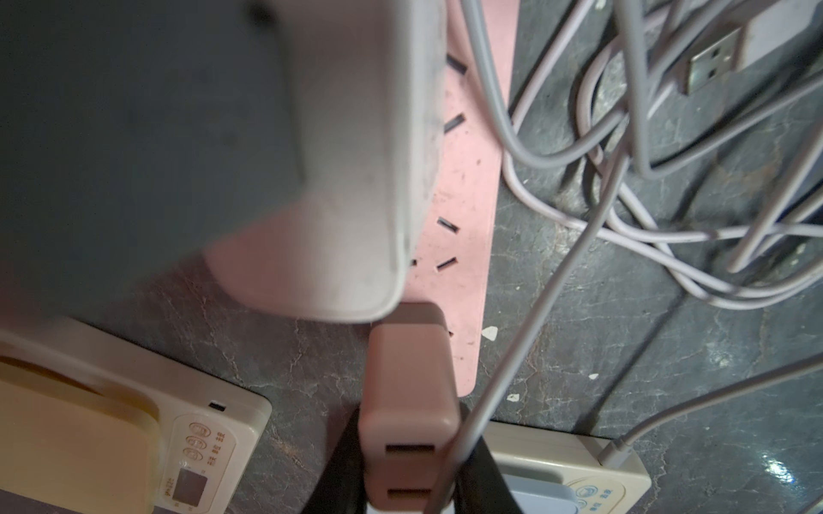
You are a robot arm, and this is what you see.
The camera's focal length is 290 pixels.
Input: How is the charger adapter positioned relative to the gripper's fingertips? Answer with x, y, z in millimetres, where the camera axes are x forward, y left, z up.
Output: [-14, 0, 20]
Input: How far is the power strip from the closed-fingertip point along each camera axis (x forward, y left, z up)? Report x, y, z in millimetres, measured from the fingertips.
Output: [-3, -17, 60]
